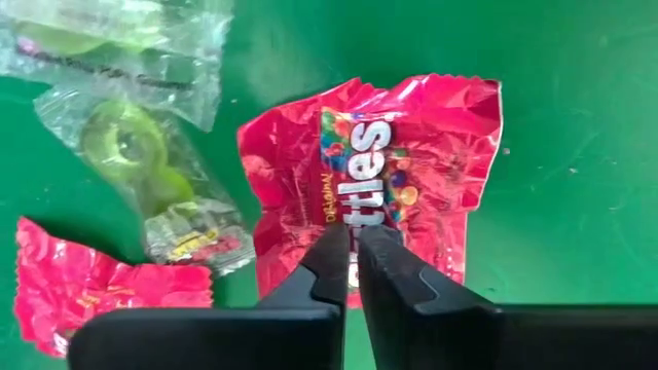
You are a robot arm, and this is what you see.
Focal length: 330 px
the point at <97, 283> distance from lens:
12.6 centimeters.
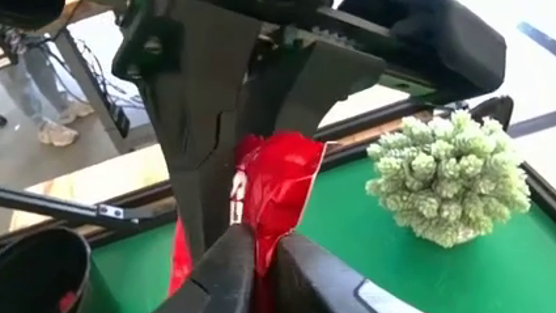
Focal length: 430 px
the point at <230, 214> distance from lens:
12.3 centimeters.
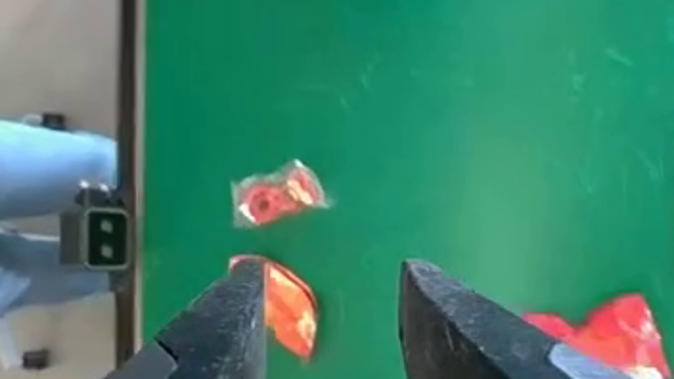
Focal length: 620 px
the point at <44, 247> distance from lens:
104.6 centimeters.
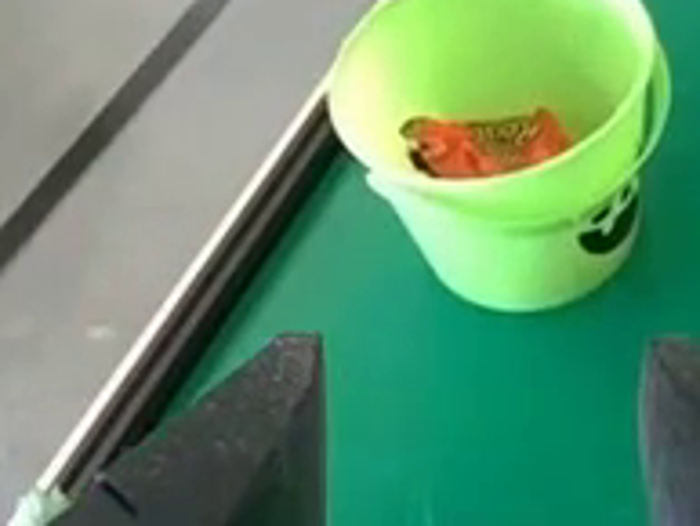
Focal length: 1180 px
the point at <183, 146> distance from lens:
199.5 centimeters.
